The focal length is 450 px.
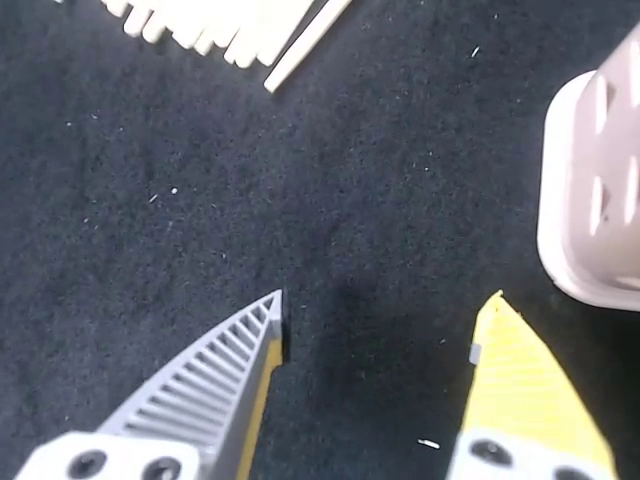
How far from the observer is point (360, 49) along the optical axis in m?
0.167

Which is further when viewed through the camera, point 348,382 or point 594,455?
point 348,382

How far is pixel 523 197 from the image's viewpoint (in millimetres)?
153

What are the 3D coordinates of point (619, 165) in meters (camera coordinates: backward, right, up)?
(-0.107, 0.071, 0.017)

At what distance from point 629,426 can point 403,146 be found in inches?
4.49

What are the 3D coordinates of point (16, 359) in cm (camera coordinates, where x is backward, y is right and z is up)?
(-16.7, -11.1, -4.4)

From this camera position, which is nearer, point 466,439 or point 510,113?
point 466,439

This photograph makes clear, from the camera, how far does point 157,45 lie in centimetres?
17.8

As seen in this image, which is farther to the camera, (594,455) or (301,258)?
(301,258)

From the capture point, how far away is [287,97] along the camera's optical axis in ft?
0.552

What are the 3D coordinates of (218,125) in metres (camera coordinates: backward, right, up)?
(-0.170, -0.038, 0.043)

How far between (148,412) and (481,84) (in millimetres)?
145

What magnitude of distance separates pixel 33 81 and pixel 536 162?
195 millimetres

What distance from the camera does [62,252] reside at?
0.171 metres

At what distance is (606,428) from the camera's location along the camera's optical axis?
140 millimetres

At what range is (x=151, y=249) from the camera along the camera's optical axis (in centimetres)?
16.7

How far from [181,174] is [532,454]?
0.143 metres

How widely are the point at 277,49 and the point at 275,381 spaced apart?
0.120 m

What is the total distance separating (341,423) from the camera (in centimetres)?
14.9

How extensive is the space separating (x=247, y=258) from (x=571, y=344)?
0.110 m

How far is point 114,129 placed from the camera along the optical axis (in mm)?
175
